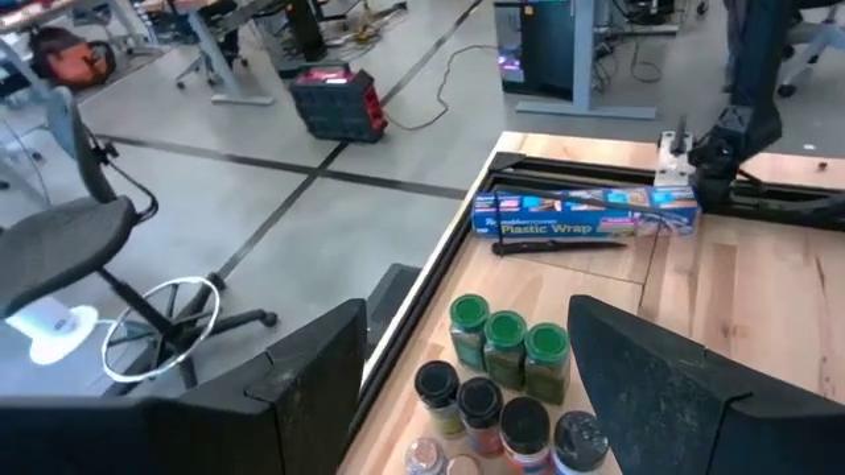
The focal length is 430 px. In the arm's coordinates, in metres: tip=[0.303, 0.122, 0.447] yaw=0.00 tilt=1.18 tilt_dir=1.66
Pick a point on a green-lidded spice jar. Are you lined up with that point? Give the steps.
Green-lidded spice jar: at (506, 323)
Going straight down, the gripper lands: below the image
Error right in the image ≈ 0.012 m
Error up in the image ≈ 0.206 m
Image right, in the arm's axes = (cos(yaw), sin(yaw)) = (cos(0.00), sin(0.00)) = (1.000, 0.000)
Image up, in the arm's axes = (-sin(yaw), cos(yaw)) = (0.000, 1.000)
Move = error right × image right + error up × image up = 0.012 × (1.000, 0.000) + 0.206 × (0.000, 1.000) = (0.012, 0.206) m
Goal = tip + move = (0.303, 0.122) + (0.012, 0.206) = (0.315, 0.328) m
Distance to move = √(0.012² + 0.206²) = 0.206 m
Lined up (within 0.02 m)? 0.206 ≥ 0.02, so no
